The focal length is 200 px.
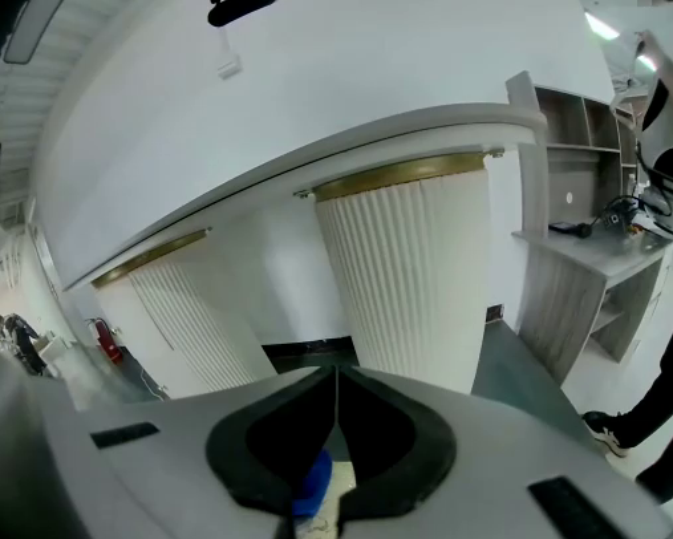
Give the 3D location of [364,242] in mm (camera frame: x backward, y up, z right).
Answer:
(-266, 36, 37)

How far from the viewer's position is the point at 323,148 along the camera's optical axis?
0.483 feet

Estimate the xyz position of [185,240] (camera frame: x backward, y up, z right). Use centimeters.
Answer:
(-47.4, 7.7, -41.5)

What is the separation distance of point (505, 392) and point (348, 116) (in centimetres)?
113.7

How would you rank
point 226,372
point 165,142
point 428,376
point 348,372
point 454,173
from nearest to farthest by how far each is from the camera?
point 348,372 → point 454,173 → point 428,376 → point 226,372 → point 165,142

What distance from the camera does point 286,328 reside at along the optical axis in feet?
3.183

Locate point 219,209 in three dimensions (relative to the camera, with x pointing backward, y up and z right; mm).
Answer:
(-220, 73, -143)

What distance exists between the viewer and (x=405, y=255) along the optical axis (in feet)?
0.819

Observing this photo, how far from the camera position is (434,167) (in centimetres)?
19.2

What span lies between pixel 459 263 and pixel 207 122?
0.970 meters

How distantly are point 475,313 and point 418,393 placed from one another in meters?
0.275

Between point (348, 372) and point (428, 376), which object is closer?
point (348, 372)

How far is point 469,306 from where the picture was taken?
27.1cm

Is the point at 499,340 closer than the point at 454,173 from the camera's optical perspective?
No

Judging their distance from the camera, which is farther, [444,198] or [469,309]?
[469,309]

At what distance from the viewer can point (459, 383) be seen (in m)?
0.348

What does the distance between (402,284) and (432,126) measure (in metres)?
0.201

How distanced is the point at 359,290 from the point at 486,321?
92.3 cm

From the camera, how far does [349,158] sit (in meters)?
0.155

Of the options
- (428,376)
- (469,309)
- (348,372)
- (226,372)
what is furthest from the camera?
(226,372)

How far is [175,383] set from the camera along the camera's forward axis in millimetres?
464

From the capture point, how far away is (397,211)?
0.222m

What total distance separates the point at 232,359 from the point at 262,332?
41.7 cm
